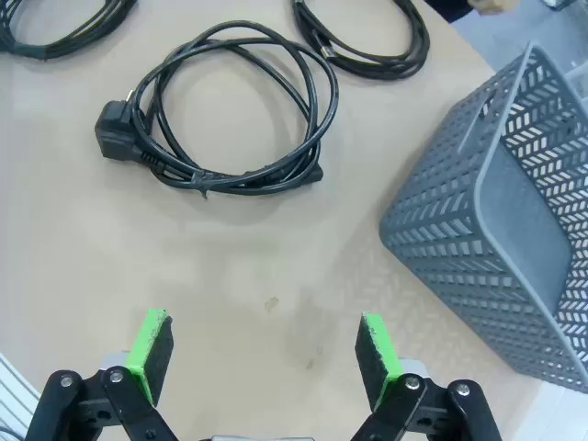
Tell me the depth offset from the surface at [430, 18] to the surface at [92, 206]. about -11.5 cm
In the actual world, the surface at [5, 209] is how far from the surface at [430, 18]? about 49.9 cm
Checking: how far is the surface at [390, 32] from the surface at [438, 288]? about 27.3 cm
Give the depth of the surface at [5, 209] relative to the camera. about 20.1 cm
